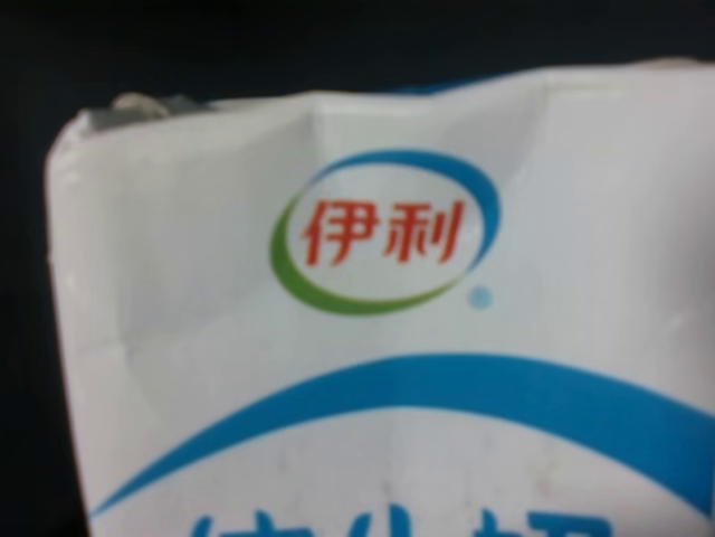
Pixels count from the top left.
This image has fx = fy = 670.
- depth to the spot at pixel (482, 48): 19.6 cm
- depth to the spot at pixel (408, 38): 19.6 cm
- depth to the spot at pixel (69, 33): 19.8 cm
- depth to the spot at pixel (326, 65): 19.7 cm
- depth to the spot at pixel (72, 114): 20.1 cm
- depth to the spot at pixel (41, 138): 20.3 cm
